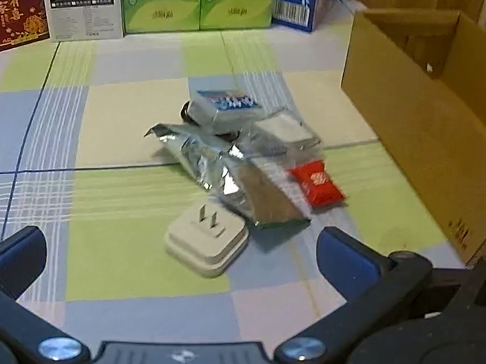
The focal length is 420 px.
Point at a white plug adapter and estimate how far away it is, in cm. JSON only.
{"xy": [207, 236], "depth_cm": 36.2}
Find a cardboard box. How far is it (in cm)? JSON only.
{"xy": [457, 128], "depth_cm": 34.5}
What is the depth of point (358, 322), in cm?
6.7
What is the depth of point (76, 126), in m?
0.53
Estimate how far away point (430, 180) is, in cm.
39.9
